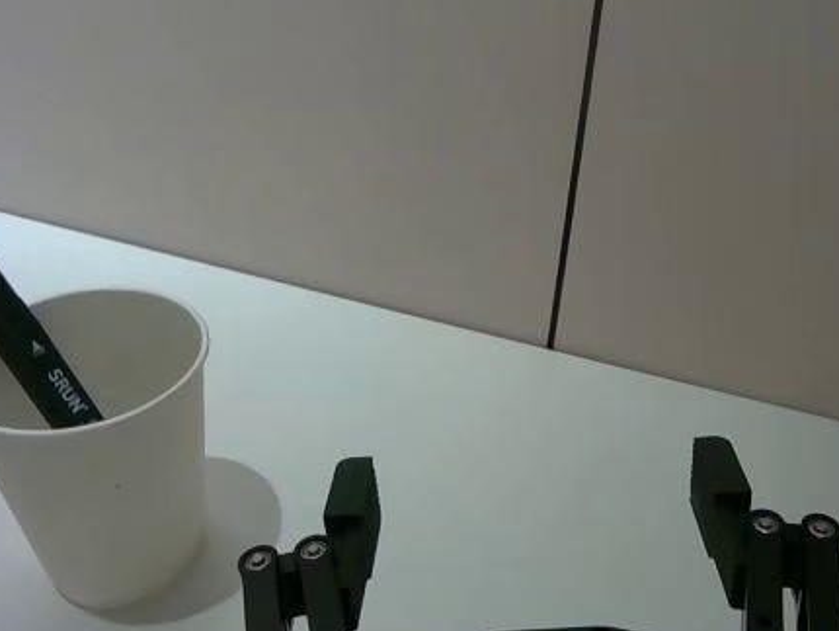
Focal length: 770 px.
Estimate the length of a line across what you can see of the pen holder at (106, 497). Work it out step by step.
Actual span ≈ 12.8 cm
Edges: (36, 303), (192, 557)
Span in the image = √((192 − 36)² + (557 − 303)²) = 298 px
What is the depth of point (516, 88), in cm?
42.6
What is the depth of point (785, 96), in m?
0.383
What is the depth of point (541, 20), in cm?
40.4
